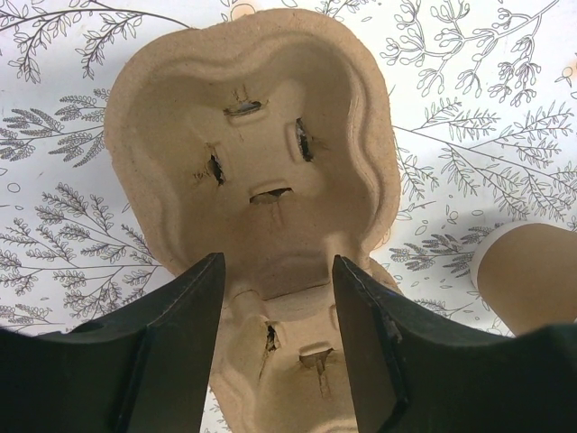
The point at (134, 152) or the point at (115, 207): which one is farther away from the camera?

point at (115, 207)

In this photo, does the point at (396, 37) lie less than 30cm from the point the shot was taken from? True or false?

true

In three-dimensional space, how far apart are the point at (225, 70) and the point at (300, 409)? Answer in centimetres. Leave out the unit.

17.8

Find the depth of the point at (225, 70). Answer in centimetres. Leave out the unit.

12.6

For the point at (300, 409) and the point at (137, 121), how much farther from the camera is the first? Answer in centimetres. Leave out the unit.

7.1

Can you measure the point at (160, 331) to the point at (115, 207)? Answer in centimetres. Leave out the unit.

15.5

